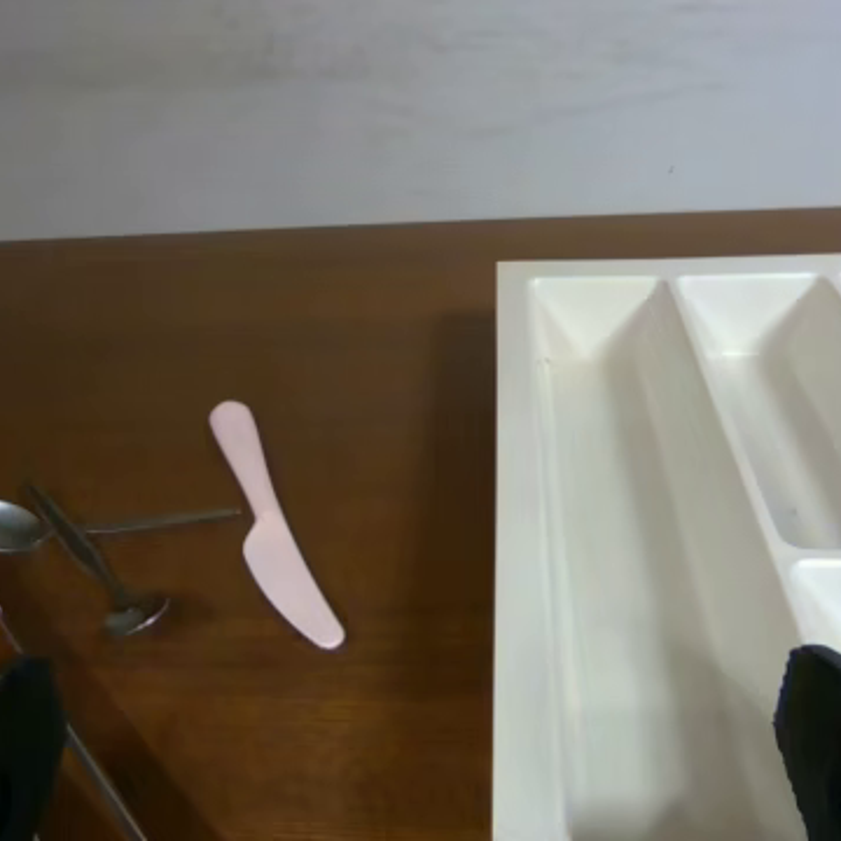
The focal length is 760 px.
Estimate the distance from the camera to the handle at (232,424). No need to be exact.
0.40 meters

Estimate the distance from the camera to the pale plastic knife at (274,561). No need to be exact.
0.32 meters

Estimate the distance from the camera to the utensil at (138,610). No need to be exact.
0.30 meters

How far sideways must you move the gripper to be aligned with the handle at (232,424)? No need to be exact.
left: 0.10 meters

